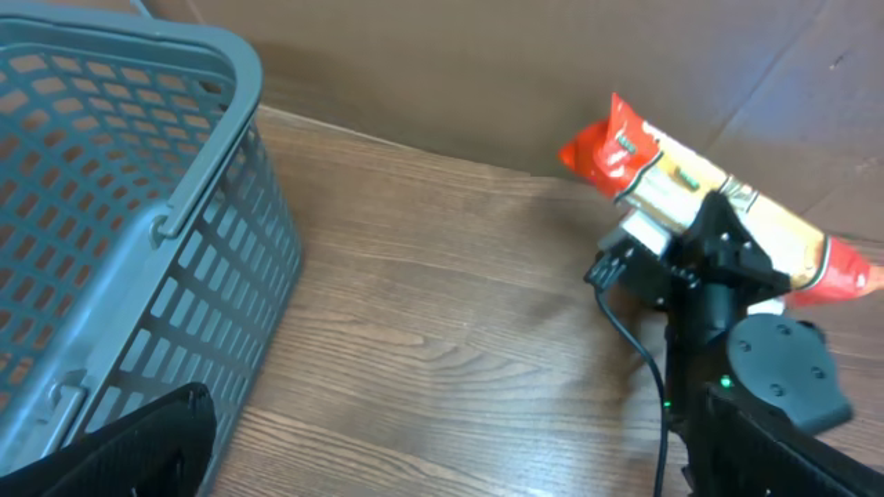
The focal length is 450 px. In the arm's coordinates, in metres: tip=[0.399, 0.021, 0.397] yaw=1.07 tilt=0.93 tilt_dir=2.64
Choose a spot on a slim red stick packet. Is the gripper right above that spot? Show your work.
Slim red stick packet: at (640, 166)
Going straight down, the gripper lands at: (444, 465)
Error right in the image: about 0.164 m
Error up in the image: about 0.222 m
Image right, in the arm's axes = (cos(yaw), sin(yaw)) = (cos(1.07), sin(1.07)) = (0.480, 0.877)
Image up, in the arm's axes = (-sin(yaw), cos(yaw)) = (-0.877, 0.480)
Move = error right * image right + error up * image up = 0.164 * (0.480, 0.877) + 0.222 * (-0.877, 0.480) = (-0.116, 0.250) m
New position = tip + move = (0.399, 0.021) + (-0.116, 0.250) = (0.283, 0.271) m
Length of the move = sqrt((-0.116)^2 + 0.250^2) = 0.276 m
Lined up (within 0.02 m)? 0.276 >= 0.02, so no
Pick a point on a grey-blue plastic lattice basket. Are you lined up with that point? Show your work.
Grey-blue plastic lattice basket: at (160, 276)
Going straight down, the gripper lands at: (444, 465)
Error right in the image: about -0.171 m
Error up in the image: about 0.094 m
Image right, in the arm's axes = (cos(yaw), sin(yaw)) = (cos(1.07), sin(1.07)) = (0.480, 0.877)
Image up, in the arm's axes = (-sin(yaw), cos(yaw)) = (-0.877, 0.480)
Move = error right * image right + error up * image up = -0.171 * (0.480, 0.877) + 0.094 * (-0.877, 0.480) = (-0.165, -0.105) m
New position = tip + move = (0.399, 0.021) + (-0.165, -0.105) = (0.234, -0.084) m
Length of the move = sqrt((-0.165)^2 + (-0.105)^2) = 0.196 m
Lined up (within 0.02 m)? 0.196 >= 0.02, so no
